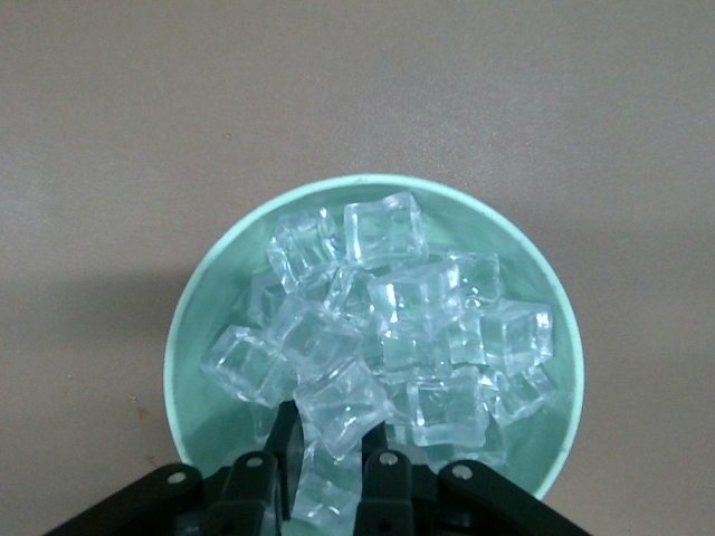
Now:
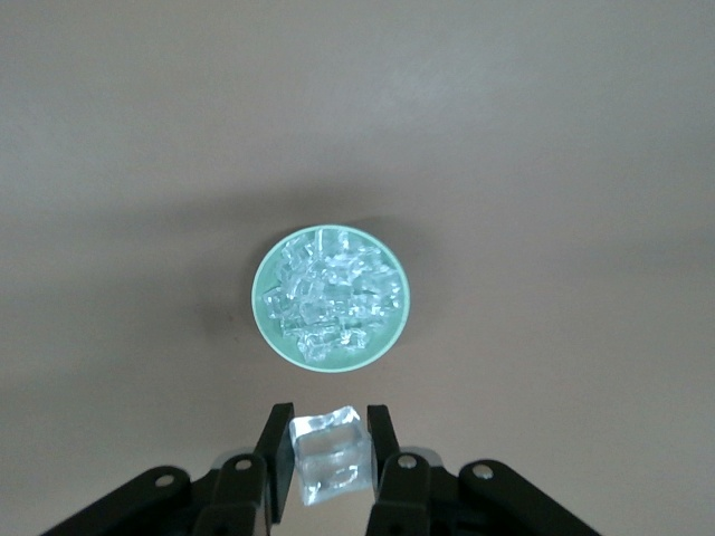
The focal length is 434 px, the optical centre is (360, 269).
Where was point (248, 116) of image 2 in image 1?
out of view
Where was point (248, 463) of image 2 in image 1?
on the gripper
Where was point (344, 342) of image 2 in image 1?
hidden
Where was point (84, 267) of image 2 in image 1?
out of view
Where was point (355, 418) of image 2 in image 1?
moved
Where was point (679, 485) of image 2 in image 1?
out of view
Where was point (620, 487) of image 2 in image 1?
out of view
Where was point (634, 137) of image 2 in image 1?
out of view
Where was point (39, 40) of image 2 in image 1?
out of view
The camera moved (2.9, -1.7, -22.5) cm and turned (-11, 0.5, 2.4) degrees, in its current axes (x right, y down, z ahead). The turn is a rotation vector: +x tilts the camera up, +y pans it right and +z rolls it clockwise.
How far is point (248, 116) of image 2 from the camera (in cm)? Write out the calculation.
In image 1: out of view, so can't triangulate
Depth ≈ 37.3 cm
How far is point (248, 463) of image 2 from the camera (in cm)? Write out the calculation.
In image 1: it moves with the camera, so can't triangulate
Depth ≈ 11.5 cm
